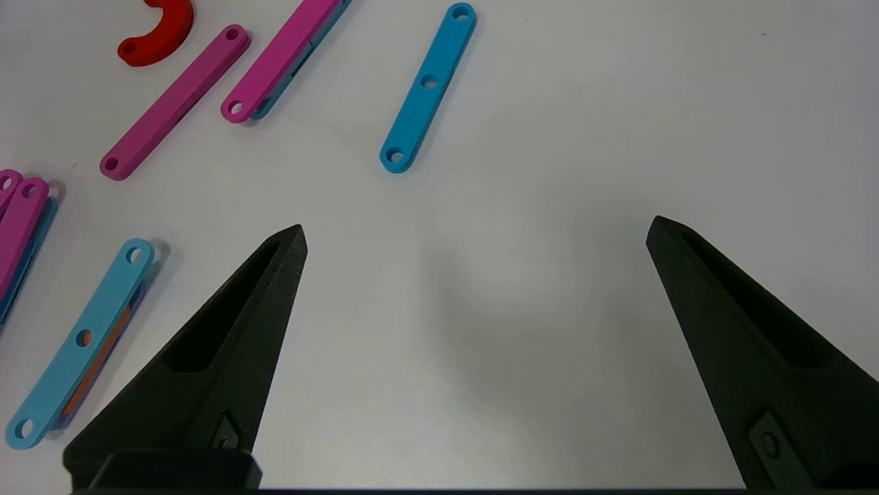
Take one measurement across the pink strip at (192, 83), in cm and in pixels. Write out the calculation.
Actual span ~ 12.6 cm
Edge pixels: (106, 176), (244, 29)
Span in the image = sqrt((244 - 106)**2 + (176 - 29)**2) = 202 px
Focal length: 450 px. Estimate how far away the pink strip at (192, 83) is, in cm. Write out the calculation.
Depth = focal length * actual span / span in the image = 450 * 12.6 / 202 = 28.1 cm
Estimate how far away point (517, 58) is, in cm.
26.5
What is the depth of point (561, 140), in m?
0.246
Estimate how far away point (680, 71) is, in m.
0.249
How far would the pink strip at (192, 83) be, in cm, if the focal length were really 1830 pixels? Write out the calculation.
Depth = focal length * actual span / span in the image = 1830 * 12.6 / 202 = 114.1 cm
